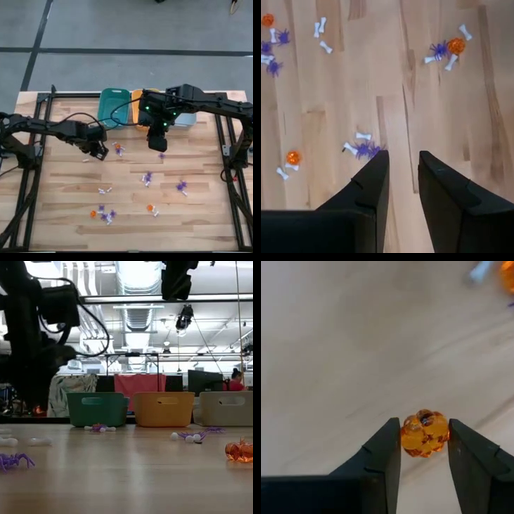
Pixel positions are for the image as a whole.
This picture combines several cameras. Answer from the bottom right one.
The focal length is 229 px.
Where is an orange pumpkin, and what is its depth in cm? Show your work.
Pixel: (424, 433)
Edge pixels: (425, 409), (425, 457)
Size in pixels = 457 - 409 = 48 px
Real size ~ 2.1 cm
Depth = focal length * real size / size in pixels = 229 * 2.1 / 48 = 10.0 cm
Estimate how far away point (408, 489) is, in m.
0.155
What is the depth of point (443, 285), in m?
0.134
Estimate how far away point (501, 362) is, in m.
0.148
